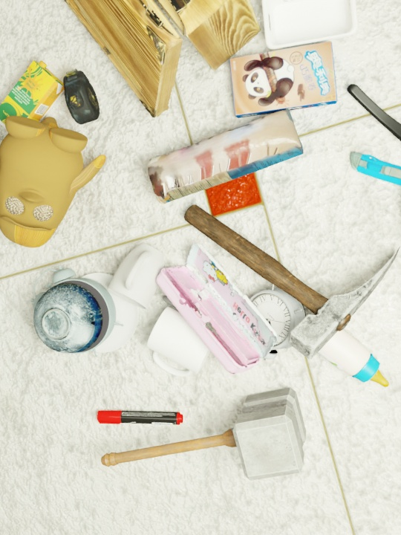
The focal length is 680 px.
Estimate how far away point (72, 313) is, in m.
1.047
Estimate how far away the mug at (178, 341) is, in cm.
109.1
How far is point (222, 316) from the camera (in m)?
0.987
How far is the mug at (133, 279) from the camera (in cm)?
107.1
